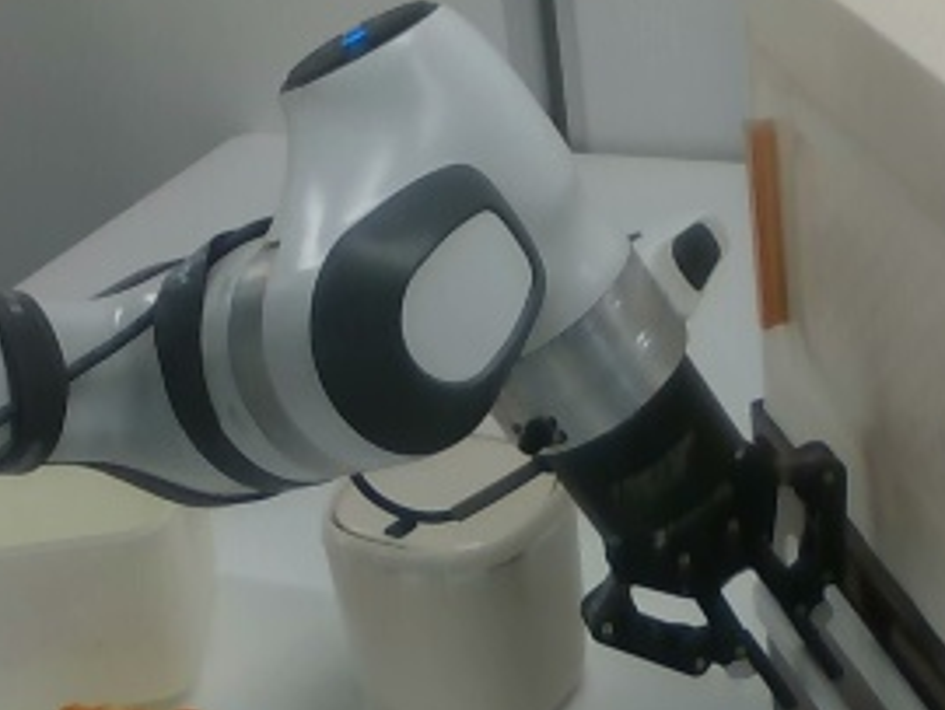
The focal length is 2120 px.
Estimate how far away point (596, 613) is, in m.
0.927
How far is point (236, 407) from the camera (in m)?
0.774
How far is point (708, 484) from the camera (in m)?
0.874
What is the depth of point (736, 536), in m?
0.905
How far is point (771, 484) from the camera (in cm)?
90.6
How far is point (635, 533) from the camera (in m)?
0.883
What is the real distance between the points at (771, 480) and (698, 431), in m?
0.054
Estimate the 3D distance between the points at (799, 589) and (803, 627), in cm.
2.0
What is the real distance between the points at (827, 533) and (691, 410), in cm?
9.7
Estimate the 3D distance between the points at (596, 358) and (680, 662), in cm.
16.7
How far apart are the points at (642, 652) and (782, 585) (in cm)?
6.8
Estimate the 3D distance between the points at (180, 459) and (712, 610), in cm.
24.7
